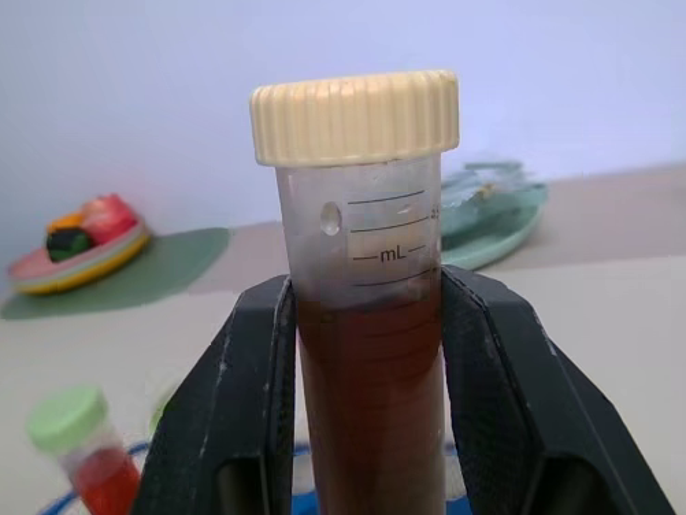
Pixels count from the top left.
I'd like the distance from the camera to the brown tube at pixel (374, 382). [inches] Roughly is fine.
4 inches
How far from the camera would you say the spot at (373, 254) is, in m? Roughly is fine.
0.08 metres
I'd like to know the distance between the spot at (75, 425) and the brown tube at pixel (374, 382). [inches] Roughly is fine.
8 inches
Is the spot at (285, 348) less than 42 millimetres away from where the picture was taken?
no
